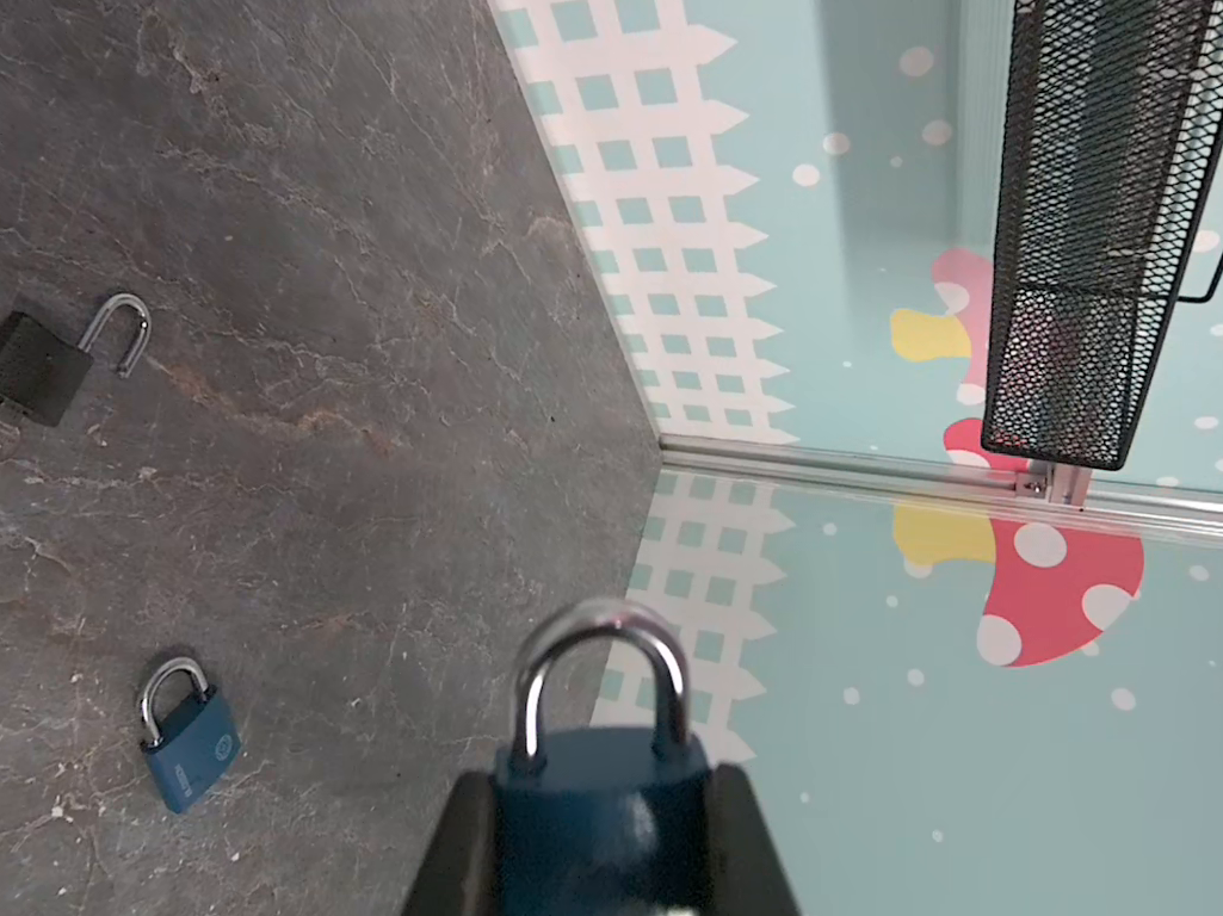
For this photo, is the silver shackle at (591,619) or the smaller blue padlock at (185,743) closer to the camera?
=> the silver shackle
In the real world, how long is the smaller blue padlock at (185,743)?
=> 57 mm
